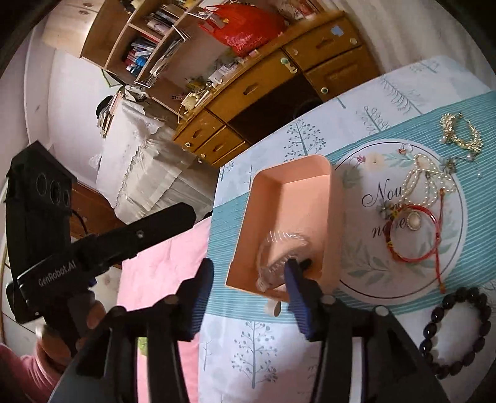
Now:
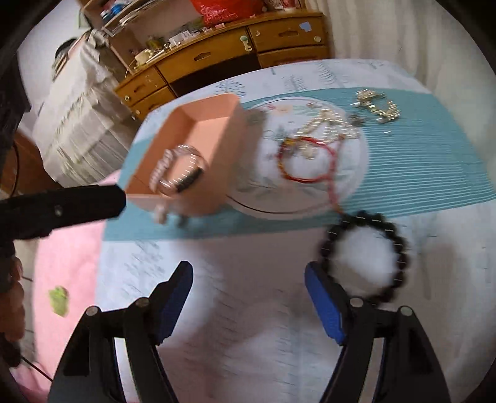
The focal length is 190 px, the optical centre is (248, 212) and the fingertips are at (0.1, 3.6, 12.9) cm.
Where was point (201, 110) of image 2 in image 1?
[285, 172]
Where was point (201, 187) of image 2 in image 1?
[314, 276]
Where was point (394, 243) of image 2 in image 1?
[481, 315]
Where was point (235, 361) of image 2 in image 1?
out of view
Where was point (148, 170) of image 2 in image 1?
[246, 252]
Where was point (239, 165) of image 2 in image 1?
[344, 242]
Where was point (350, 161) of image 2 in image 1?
[452, 225]
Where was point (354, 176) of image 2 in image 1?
[457, 244]
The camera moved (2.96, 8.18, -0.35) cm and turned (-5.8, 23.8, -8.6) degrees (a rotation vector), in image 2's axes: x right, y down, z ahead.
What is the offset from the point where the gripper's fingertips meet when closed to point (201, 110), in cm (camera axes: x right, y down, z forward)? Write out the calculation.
In image 1: (285, 172)
Lens distortion: too large to triangulate
Depth ≈ 27.4 cm
Right of the camera ≈ -7.9 cm
Down from the camera ≈ -16.9 cm
Offset = (right, down, depth) - fingertips = (-7.9, -16.9, 27.4) - (0.1, 3.6, 12.9) = (-8.0, -20.5, 14.5) cm
Would the fingertips close on that exact spot? no
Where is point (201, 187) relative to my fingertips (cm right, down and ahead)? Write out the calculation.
In image 1: (314, 276)
Lens distortion: too large to triangulate
Depth ≈ 17.9 cm
Right of the camera ≈ -4.6 cm
Down from the camera ≈ -2.5 cm
Offset = (right, down, depth) - fingertips = (-4.6, -2.5, 17.9) - (0.1, 3.6, 12.9) = (-4.7, -6.1, 5.0) cm
Would the fingertips close on that exact spot? no
